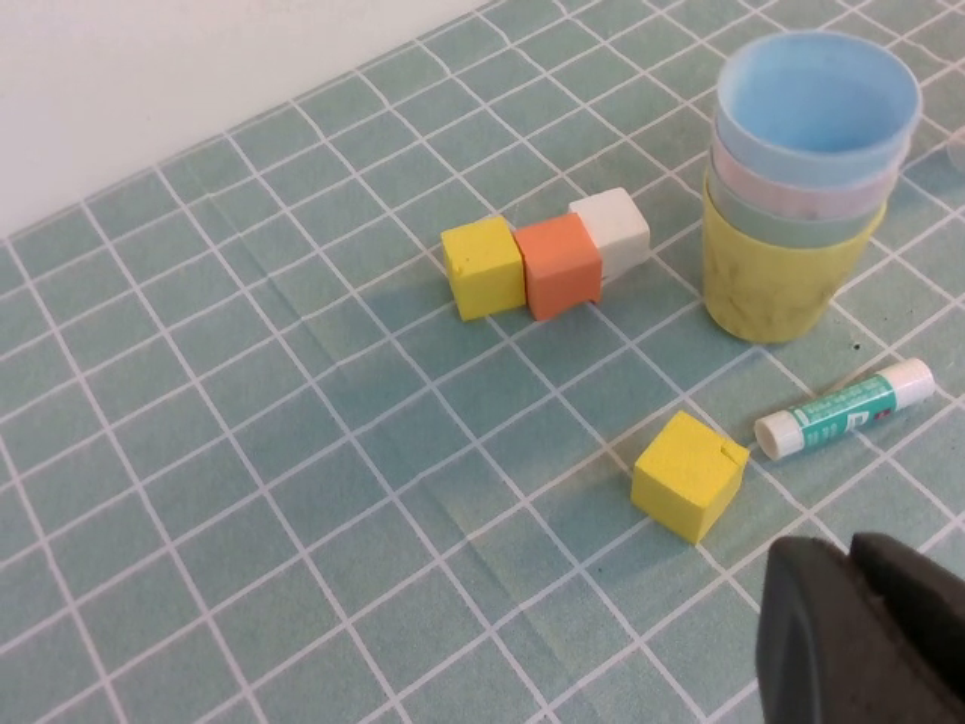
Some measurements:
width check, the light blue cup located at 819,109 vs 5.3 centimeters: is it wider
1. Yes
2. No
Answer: 1. Yes
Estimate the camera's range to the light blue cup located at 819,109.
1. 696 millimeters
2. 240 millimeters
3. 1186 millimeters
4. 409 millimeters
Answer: 4. 409 millimeters
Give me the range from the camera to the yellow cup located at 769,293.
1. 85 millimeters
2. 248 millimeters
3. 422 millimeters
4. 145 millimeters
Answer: 3. 422 millimeters
